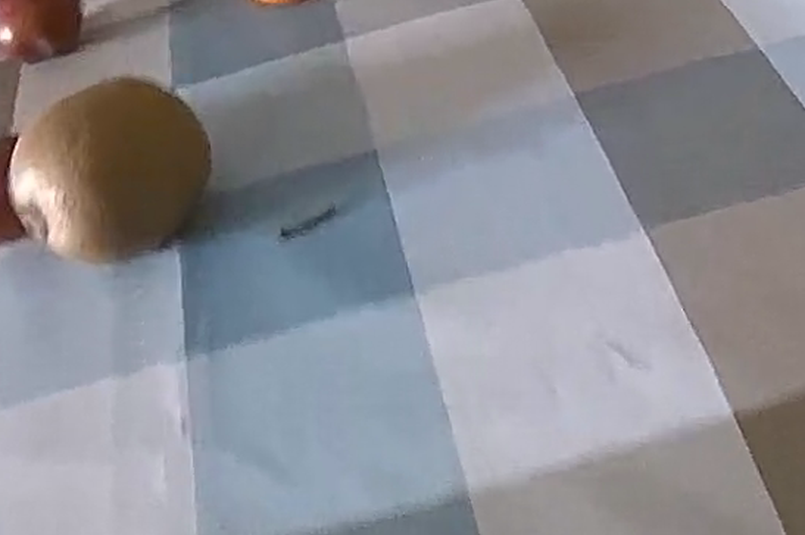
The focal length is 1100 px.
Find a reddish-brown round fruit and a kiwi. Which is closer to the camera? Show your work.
Reddish-brown round fruit: pixel (36, 11), depth ≈ 40.4 cm
Kiwi: pixel (109, 169), depth ≈ 30.0 cm
Depths: 30.0 < 40.4
Closer to the camera: kiwi
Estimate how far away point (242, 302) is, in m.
0.306
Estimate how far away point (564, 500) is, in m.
0.240
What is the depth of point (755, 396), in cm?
24.4
